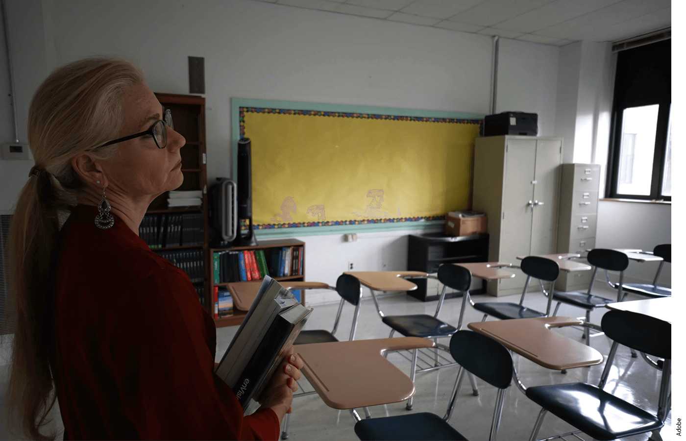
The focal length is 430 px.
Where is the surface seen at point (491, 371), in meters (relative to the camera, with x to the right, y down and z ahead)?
(0.67, 0.68, 1.92)

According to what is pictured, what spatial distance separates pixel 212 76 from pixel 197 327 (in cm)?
411

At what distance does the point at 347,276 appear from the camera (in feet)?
10.4

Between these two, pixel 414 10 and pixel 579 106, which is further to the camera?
pixel 579 106

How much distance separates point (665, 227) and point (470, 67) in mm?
3090

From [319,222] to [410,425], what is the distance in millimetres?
3264

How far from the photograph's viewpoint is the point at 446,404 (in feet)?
9.25

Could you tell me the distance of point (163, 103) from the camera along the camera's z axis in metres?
3.91

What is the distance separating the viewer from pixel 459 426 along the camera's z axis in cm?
256

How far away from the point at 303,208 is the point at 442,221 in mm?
1929

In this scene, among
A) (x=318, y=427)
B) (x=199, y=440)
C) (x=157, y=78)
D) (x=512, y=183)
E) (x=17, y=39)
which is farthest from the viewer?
(x=512, y=183)

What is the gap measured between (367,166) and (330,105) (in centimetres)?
83

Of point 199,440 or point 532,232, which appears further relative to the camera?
point 532,232

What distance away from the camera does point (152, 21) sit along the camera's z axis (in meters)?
4.04

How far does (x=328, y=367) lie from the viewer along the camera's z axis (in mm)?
1817

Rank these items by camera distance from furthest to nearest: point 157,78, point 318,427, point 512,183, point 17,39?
point 512,183 > point 157,78 > point 17,39 > point 318,427

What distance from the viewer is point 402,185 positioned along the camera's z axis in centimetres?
529

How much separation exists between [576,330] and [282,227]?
3.17 metres

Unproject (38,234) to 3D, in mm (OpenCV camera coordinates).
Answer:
(-531, 25, 746)

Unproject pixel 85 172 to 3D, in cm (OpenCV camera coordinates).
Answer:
(-44, -8, 73)

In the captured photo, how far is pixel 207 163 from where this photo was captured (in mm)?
4312

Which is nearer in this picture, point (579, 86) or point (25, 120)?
point (25, 120)

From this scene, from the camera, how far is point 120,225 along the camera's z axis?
2.41 feet
